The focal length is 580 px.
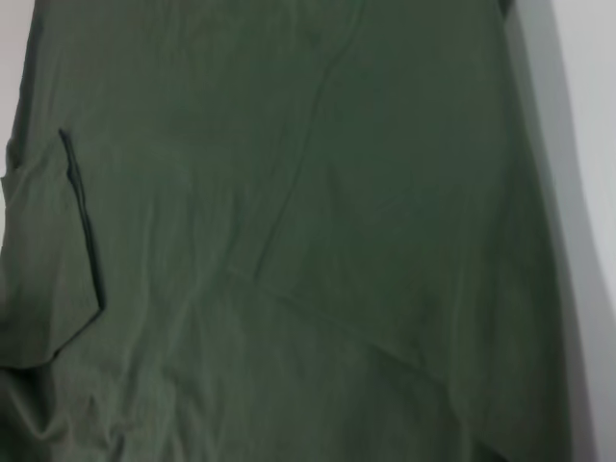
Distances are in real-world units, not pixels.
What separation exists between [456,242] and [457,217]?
0.034ft

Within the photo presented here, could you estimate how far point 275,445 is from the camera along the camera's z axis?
27.3cm

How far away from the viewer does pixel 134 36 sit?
46.0 cm

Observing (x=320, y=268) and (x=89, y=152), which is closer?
(x=320, y=268)

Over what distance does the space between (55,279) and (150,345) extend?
0.172 metres

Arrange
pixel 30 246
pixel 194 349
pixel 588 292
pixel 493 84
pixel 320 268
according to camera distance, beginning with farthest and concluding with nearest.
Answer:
pixel 30 246 → pixel 194 349 → pixel 320 268 → pixel 493 84 → pixel 588 292

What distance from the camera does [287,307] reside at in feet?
0.938

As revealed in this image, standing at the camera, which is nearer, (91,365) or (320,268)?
(320,268)

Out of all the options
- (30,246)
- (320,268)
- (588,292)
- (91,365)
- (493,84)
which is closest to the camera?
(588,292)

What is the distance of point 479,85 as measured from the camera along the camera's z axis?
9.43 inches

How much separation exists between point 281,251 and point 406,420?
0.106 metres

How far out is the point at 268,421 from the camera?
0.918ft

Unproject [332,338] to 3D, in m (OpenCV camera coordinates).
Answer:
(0.009, 0.048, 0.264)

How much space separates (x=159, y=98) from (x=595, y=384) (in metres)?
0.331

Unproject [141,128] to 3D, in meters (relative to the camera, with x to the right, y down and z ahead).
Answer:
(-0.124, -0.075, 0.422)

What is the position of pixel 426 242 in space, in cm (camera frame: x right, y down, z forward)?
(4.7, 0.4, 24.1)

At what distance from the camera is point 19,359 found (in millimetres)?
504

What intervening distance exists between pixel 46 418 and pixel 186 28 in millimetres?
312

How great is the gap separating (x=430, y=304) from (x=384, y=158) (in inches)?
2.81

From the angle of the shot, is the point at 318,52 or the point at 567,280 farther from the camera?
the point at 318,52

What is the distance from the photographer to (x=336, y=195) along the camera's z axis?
0.280 m

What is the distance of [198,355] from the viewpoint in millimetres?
326

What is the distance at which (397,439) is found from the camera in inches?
9.13
